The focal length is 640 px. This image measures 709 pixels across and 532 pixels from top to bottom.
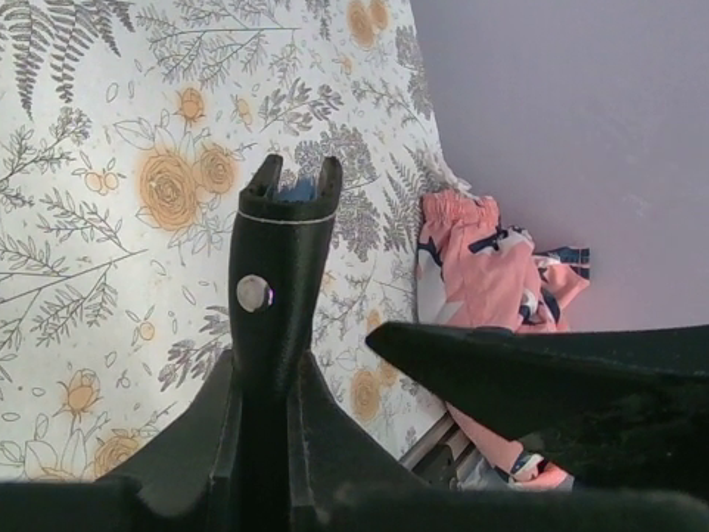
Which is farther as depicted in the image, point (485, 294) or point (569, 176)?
point (569, 176)

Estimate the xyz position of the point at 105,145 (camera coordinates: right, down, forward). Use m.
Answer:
(-0.122, -0.059, 0.300)

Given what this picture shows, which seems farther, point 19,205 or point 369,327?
point 369,327

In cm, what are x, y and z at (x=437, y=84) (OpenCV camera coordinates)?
(8.3, -18.7, 67.5)

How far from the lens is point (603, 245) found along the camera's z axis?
655mm

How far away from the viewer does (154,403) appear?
304 millimetres

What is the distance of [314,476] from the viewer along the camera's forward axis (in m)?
0.076

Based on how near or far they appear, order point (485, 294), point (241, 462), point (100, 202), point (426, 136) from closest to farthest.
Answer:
point (241, 462) < point (100, 202) < point (485, 294) < point (426, 136)

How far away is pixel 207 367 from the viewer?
0.339 metres

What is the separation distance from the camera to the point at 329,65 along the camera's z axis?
488 mm

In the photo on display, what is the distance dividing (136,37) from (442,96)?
1.366 ft

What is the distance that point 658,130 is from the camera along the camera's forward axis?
612mm

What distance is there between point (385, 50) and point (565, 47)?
0.592 feet

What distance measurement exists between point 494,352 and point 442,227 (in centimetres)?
40.6

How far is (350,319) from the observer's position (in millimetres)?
466

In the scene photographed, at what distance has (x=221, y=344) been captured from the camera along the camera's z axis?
35.0 centimetres

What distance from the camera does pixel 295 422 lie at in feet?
0.321

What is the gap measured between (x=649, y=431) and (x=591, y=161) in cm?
51.8

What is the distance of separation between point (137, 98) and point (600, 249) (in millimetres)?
494

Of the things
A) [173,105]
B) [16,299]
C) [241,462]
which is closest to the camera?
[241,462]

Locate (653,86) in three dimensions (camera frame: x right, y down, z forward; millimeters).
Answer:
(265, -160, 604)

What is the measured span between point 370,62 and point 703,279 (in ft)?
1.205

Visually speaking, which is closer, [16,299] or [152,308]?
[16,299]
